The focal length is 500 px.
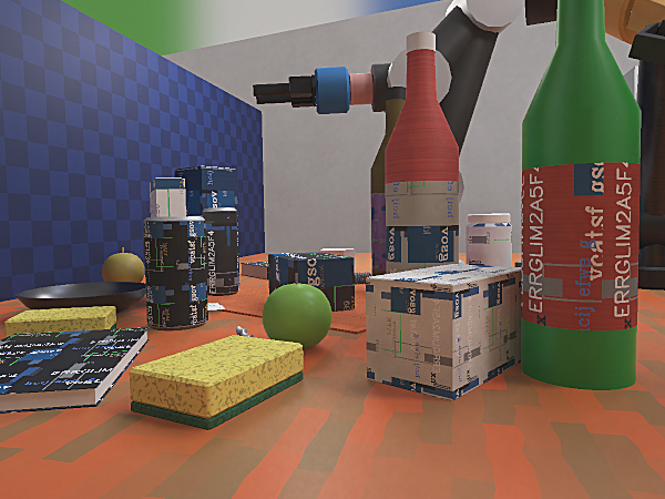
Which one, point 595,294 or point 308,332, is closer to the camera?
point 595,294

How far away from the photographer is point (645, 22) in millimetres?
424

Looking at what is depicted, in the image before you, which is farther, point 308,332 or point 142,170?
point 142,170

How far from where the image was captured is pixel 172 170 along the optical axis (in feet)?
4.000

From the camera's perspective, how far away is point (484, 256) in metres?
0.791

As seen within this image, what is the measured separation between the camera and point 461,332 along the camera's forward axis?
0.323 m

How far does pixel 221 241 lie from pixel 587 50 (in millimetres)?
552

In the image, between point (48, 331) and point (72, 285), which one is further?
point (72, 285)

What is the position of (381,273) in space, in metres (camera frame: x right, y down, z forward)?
(0.070, 0.034, 0.716)

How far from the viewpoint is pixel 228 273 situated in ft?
2.505

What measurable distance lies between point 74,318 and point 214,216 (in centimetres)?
29.9

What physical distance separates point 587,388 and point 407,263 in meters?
0.207

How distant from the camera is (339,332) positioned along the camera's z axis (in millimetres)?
518

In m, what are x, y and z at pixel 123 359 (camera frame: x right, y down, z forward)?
(-0.165, 0.087, 0.395)

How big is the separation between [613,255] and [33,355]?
43.3 cm

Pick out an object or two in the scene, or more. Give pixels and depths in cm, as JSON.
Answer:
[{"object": "book", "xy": [52, 369], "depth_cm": 35.5}, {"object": "box", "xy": [316, 274], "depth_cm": 60.8}, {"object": "can", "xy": [222, 251], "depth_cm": 75.7}]

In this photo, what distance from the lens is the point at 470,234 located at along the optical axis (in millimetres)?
808

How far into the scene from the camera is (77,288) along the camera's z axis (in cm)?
69.5
